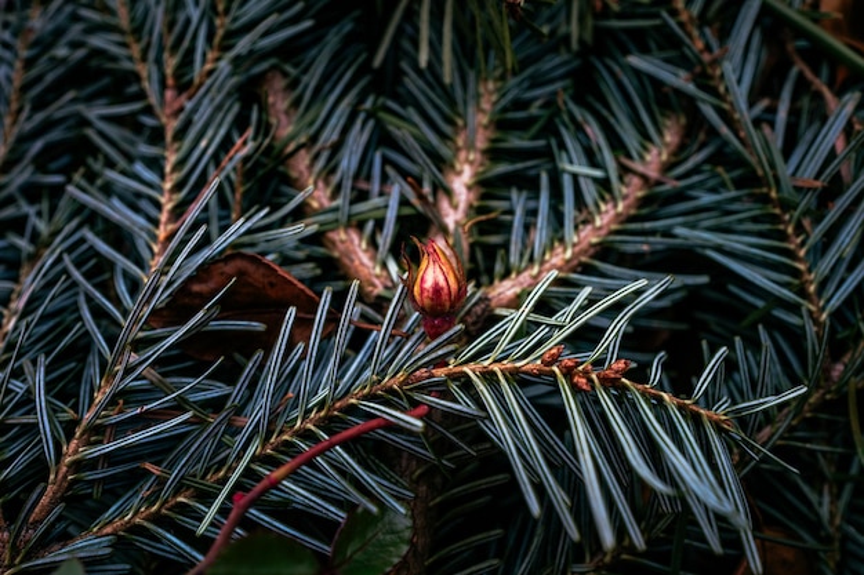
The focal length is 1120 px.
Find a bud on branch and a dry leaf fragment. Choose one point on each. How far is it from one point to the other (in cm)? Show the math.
Bud on branch: at (436, 287), depth ≈ 23.7 cm
Dry leaf fragment: at (242, 305), depth ≈ 26.3 cm
Offset in the image plane ≈ 4.6 cm
Depth offset = 26.3 - 23.7 = 2.6 cm
Distance = √(offset in the image plane² + depth offset²) = √(4.6² + 2.6²) = 5.3 cm
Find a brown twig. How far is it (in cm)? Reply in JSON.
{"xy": [322, 200], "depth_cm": 30.0}
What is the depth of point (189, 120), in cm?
30.6
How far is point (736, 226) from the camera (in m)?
0.288
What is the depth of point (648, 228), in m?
0.289
